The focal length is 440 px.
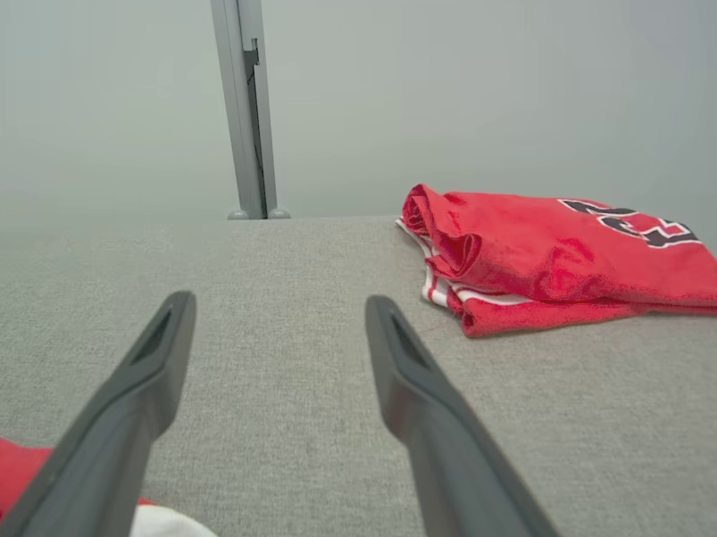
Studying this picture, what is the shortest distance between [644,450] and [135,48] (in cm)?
70.7

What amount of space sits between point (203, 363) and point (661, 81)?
2.359 feet

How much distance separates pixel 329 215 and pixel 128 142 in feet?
1.131

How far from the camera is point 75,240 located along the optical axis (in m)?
0.391

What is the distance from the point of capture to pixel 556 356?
273 mm

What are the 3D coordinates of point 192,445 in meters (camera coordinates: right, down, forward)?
(-0.080, 0.086, 0.202)

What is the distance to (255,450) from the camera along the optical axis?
0.203 m

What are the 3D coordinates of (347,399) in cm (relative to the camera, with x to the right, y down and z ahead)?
(-0.6, 6.8, 23.2)

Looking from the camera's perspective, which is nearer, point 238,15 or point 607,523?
point 607,523

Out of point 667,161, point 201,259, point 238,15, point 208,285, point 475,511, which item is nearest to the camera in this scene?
point 475,511

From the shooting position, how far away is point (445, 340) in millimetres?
277

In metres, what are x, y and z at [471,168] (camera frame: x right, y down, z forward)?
(0.169, -0.155, 0.715)

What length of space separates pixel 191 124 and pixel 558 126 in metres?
0.540

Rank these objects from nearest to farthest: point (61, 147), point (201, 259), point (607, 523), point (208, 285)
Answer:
1. point (607, 523)
2. point (208, 285)
3. point (201, 259)
4. point (61, 147)

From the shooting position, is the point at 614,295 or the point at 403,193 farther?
the point at 403,193

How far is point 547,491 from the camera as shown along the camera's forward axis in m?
0.201

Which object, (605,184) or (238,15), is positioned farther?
(605,184)

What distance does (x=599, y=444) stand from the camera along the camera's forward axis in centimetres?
22.4

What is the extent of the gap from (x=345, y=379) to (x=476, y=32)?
550mm

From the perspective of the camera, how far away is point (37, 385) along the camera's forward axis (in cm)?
22.6

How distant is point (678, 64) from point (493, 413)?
64.9 cm

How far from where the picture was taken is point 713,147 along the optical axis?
0.716 metres

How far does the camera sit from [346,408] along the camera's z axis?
0.749 ft
